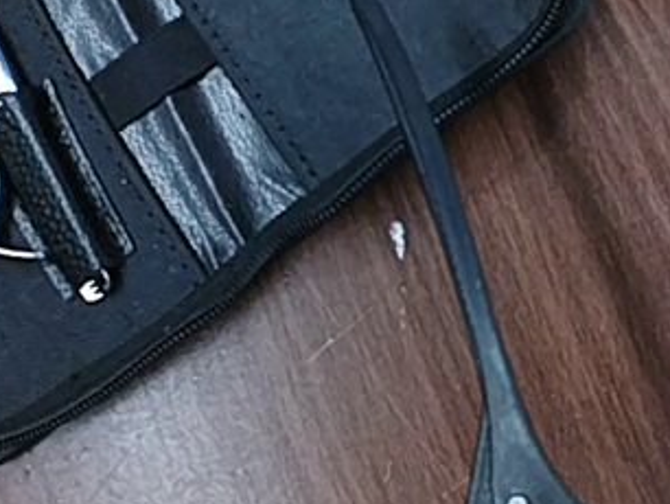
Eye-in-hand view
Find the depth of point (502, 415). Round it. 9 centimetres.
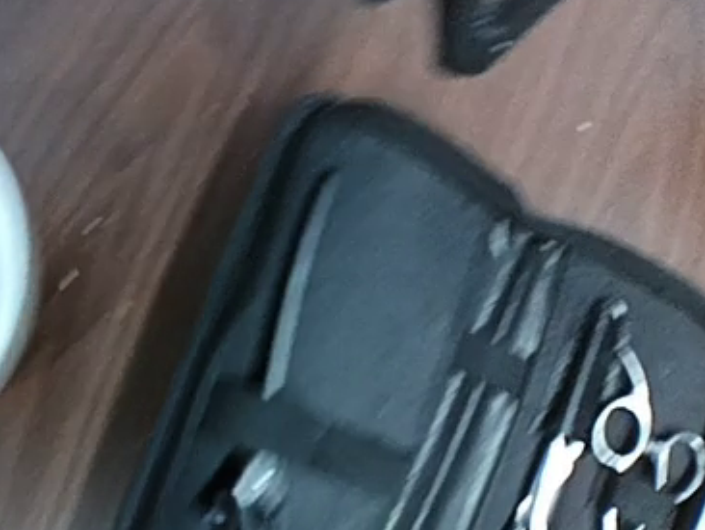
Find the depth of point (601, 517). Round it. 22 centimetres.
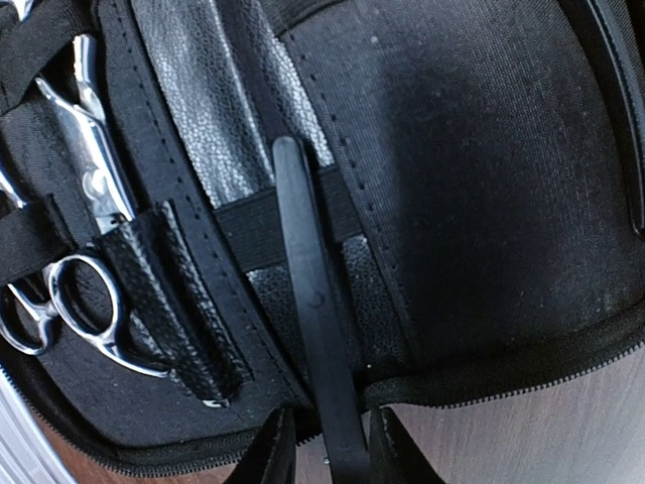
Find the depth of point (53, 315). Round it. 7 centimetres.
